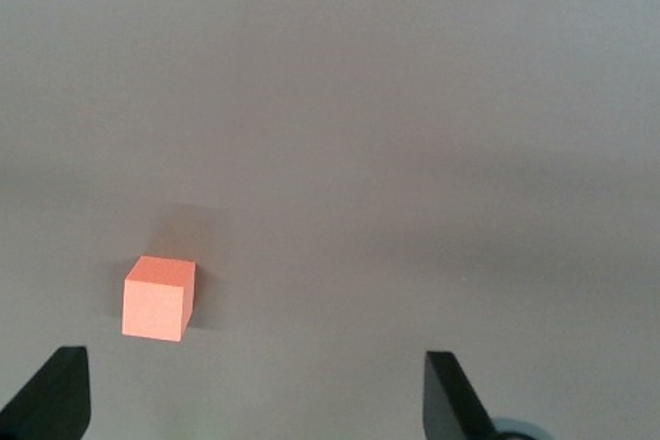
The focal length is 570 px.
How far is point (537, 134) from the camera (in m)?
0.578
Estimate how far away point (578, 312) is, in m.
0.628
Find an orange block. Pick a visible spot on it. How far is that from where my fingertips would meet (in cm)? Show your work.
Where the fingertips would meet: at (261, 361), depth ≈ 16.4 cm
Orange block: at (159, 284), depth ≈ 57.0 cm
Ahead = object depth - fingertip depth = 57.0 - 16.4 = 40.6 cm
Right of the fingertips ≈ -12.9 cm
Down from the fingertips ≈ 7.1 cm
Straight-line distance = √(ahead² + right² + down²) = √(40.6² + (-12.9)² + 7.1²) = 43.2 cm
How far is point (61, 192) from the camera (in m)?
0.606
